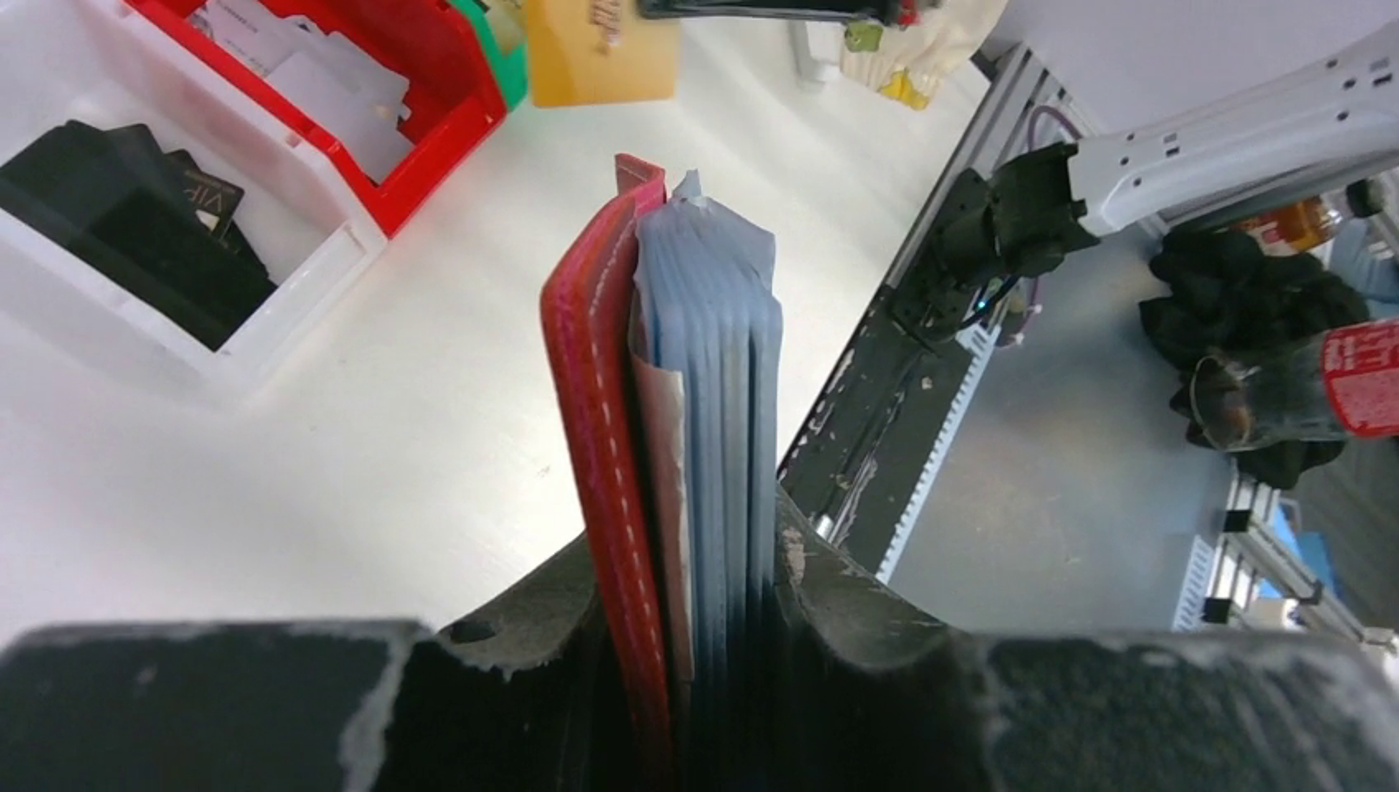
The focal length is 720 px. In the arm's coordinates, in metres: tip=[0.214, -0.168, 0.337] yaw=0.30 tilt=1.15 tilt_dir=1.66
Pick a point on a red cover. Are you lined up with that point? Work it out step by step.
Red cover: pixel (584, 301)
Spot straight below the gripper: (483, 534)
Gap right in the image ≈ -0.045 m (measured parallel to the ground, though from here the point appears right of the landing spot)
Gap up in the image ≈ 0.009 m
Image right, in the arm's axes = (cos(yaw), sin(yaw)) = (cos(0.30), sin(0.30)) = (0.955, 0.296)
Image up, in the arm's axes = (-sin(yaw), cos(yaw)) = (-0.296, 0.955)
Move = gap right × image right + gap up × image up = -0.045 × (0.955, 0.296) + 0.009 × (-0.296, 0.955) = (-0.046, -0.005) m
Goal = tip + move = (0.214, -0.168) + (-0.046, -0.005) = (0.168, -0.173) m
Length of the move = √((-0.046)² + (-0.005)²) = 0.046 m
Lined up (within 0.02 m)? 0.046 ≥ 0.02, so no
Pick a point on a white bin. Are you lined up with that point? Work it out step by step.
White bin: pixel (94, 70)
Spot straight below the gripper: (483, 534)
Gap right in the image ≈ -0.218 m
Gap up in the image ≈ 0.241 m
Image right, in the arm's axes = (cos(yaw), sin(yaw)) = (cos(0.30), sin(0.30)) = (0.955, 0.296)
Image up, in the arm's axes = (-sin(yaw), cos(yaw)) = (-0.296, 0.955)
Move = gap right × image right + gap up × image up = -0.218 × (0.955, 0.296) + 0.241 × (-0.296, 0.955) = (-0.280, 0.166) m
Goal = tip + move = (0.214, -0.168) + (-0.280, 0.166) = (-0.066, -0.002) m
Length of the move = √((-0.280)² + 0.166²) = 0.326 m
Lined up (within 0.02 m)? 0.326 ≥ 0.02, so no
